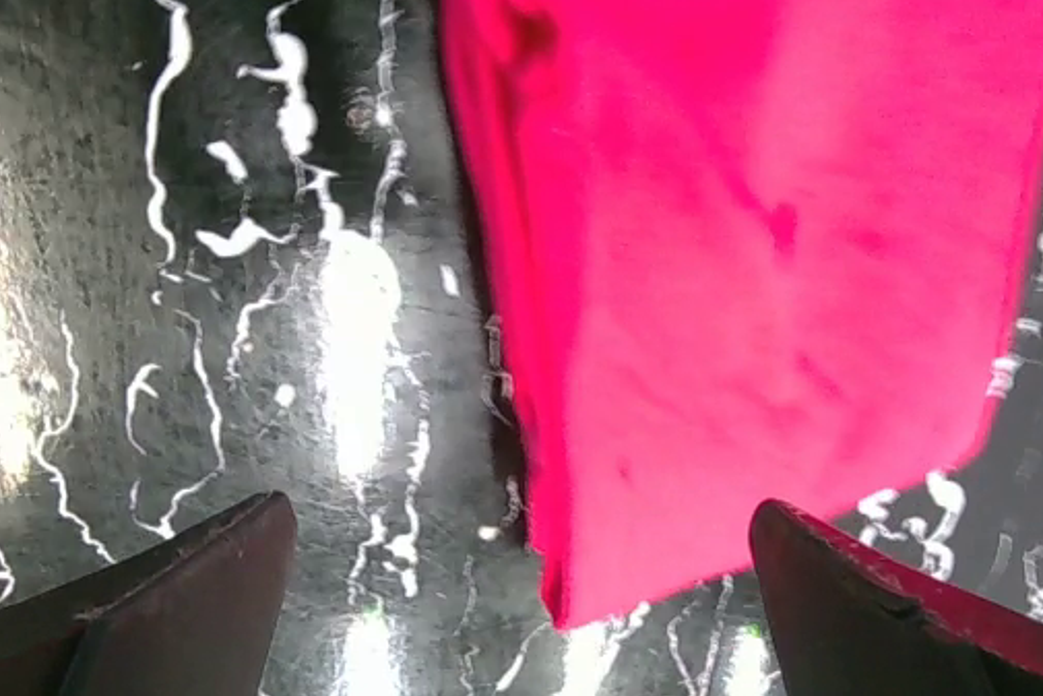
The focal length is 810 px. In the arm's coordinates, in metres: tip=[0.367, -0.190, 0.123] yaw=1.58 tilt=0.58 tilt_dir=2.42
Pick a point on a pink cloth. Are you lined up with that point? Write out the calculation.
Pink cloth: pixel (756, 133)
Spot straight below the gripper: (378, 333)
Error right in the picture ≈ 0.098 m
Error up in the picture ≈ 0.058 m
Picture right, in the arm's axes = (cos(yaw), sin(yaw)) = (cos(1.58), sin(1.58)) = (-0.009, 1.000)
Picture up, in the arm's axes = (-sin(yaw), cos(yaw)) = (-1.000, -0.009)
Move = error right × picture right + error up × picture up = 0.098 × (-0.009, 1.000) + 0.058 × (-1.000, -0.009) = (-0.059, 0.097) m
New position = tip + move = (0.367, -0.190) + (-0.059, 0.097) = (0.308, -0.093) m
Length of the move = √((-0.059)² + 0.097²) = 0.114 m
Lined up (within 0.02 m)? 0.114 ≥ 0.02, so no
